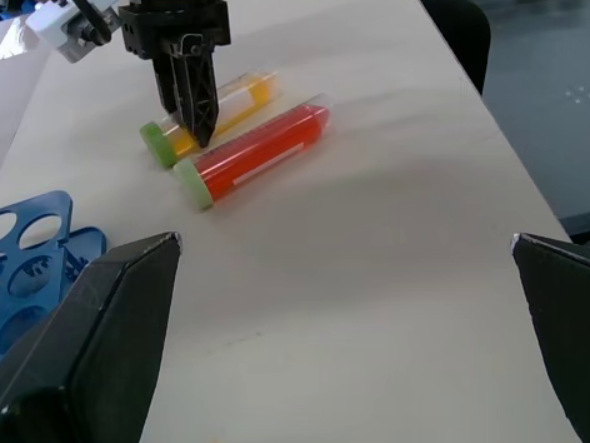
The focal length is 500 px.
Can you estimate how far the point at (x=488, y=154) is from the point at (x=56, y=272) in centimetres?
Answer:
26.6
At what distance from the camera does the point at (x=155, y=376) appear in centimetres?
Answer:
8.6
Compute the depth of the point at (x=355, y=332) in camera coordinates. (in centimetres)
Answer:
25.2
